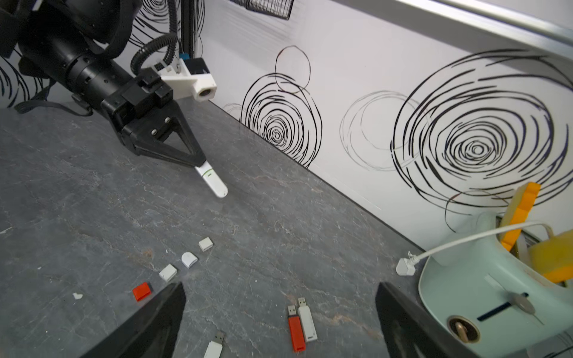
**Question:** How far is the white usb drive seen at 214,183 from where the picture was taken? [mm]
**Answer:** 271 mm

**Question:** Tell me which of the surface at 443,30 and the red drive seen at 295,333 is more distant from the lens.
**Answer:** the surface at 443,30

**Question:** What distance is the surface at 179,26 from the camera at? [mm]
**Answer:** 692 mm

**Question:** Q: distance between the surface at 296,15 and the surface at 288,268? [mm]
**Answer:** 576 mm

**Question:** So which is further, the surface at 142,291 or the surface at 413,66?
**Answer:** the surface at 413,66

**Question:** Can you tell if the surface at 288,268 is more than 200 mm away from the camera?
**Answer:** yep

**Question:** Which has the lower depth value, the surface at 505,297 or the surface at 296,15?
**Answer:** the surface at 505,297

